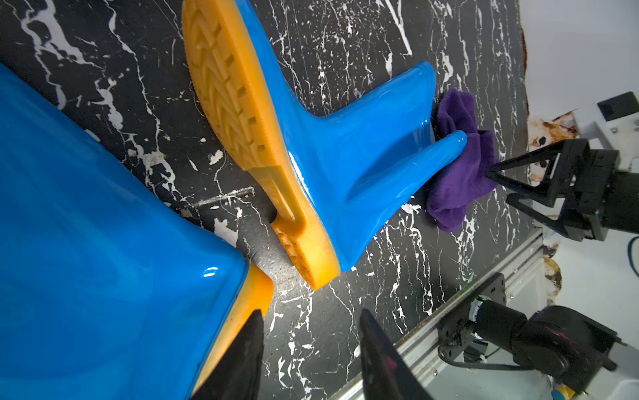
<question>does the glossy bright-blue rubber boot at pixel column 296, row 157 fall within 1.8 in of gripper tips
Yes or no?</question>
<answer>no</answer>
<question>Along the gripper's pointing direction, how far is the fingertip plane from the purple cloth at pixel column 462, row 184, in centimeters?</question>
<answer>23.9 cm</answer>
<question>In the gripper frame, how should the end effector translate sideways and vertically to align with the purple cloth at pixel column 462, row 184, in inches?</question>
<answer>8.8 in right and 1.8 in down</answer>
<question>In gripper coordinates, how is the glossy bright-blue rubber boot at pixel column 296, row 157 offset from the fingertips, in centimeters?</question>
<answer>1.1 cm left, 3.8 cm up and 9.3 cm forward</answer>
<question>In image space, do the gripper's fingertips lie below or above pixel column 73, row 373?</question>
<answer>above</answer>
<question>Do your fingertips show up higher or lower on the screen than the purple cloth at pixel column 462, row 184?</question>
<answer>lower</answer>
